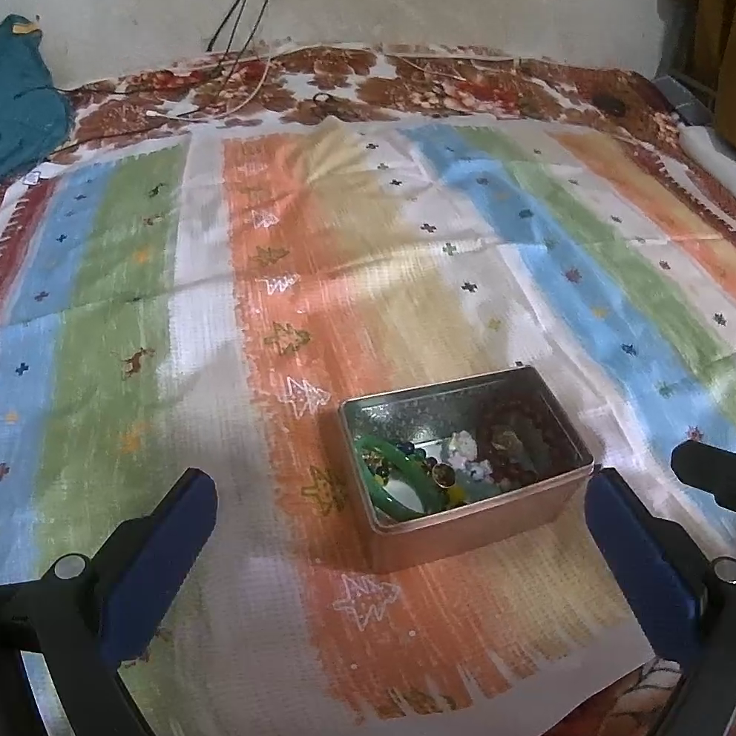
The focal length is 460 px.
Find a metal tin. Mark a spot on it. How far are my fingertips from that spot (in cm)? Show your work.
Where the fingertips would meet: pixel (399, 467), depth ≈ 13.1 cm
Metal tin: pixel (422, 416), depth ≈ 30.8 cm
Ahead = object depth - fingertip depth = 30.8 - 13.1 = 17.7 cm
Right of the fingertips ≈ 1.6 cm
Down from the fingertips ≈ 1.2 cm
Distance = √(ahead² + right² + down²) = √(17.7² + 1.6² + 1.2²) = 17.8 cm
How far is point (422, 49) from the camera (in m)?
0.959
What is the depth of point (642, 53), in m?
1.071
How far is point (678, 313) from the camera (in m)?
0.484
